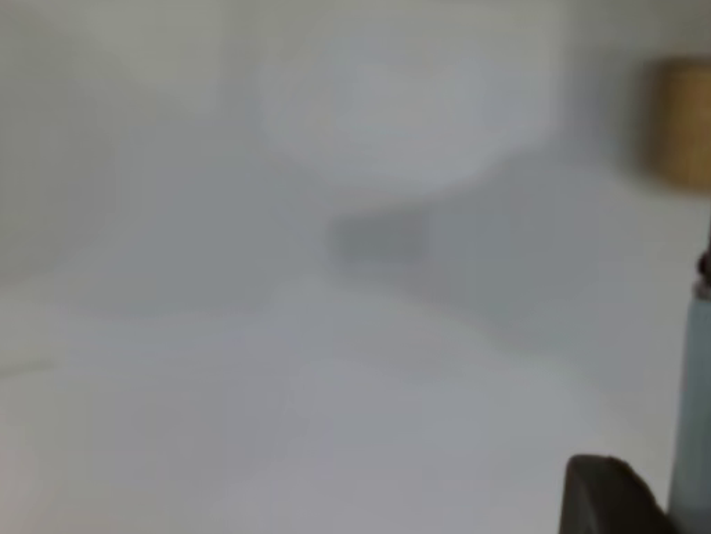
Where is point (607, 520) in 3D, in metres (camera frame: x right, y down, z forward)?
(0.030, 0.031, 0.102)

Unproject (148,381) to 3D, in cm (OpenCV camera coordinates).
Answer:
(-6.6, 3.6, 26.5)

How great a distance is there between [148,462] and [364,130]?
13.0 centimetres

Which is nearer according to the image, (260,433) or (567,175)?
(567,175)

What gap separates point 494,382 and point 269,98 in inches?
4.23

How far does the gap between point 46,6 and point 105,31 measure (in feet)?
0.06

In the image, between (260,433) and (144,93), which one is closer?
(144,93)

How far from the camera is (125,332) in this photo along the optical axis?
26.0cm

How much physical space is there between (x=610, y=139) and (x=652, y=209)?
0.077 feet

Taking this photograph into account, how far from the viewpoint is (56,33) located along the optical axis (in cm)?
23.0

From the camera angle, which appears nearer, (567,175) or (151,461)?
(567,175)

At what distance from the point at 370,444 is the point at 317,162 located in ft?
0.30

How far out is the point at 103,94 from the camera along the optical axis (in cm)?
23.5

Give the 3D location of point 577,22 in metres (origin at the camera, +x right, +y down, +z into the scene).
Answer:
(0.057, -0.063, 0.223)

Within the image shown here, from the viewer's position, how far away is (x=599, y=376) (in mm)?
253

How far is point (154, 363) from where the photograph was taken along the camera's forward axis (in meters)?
0.26

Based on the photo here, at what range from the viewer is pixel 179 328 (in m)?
0.26

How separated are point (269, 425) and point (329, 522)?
0.04 metres

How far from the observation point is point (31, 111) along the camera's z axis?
0.782ft

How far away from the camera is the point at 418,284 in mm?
248

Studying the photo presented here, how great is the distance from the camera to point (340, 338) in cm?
25.5
